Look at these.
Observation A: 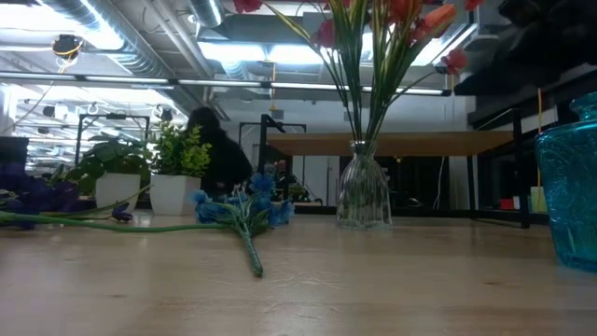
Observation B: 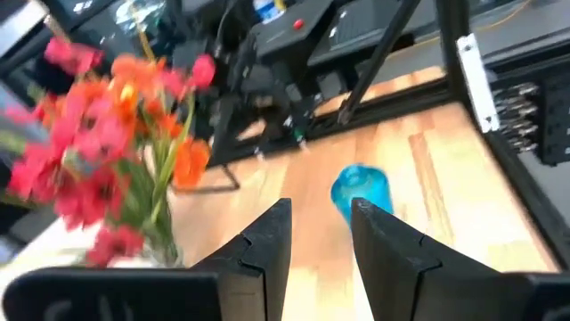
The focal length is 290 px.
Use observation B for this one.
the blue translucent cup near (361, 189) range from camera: 32.4 centimeters
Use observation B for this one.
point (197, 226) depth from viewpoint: 56.5 centimeters
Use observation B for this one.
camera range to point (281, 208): 9.6 centimeters
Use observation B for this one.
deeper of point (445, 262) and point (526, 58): point (526, 58)
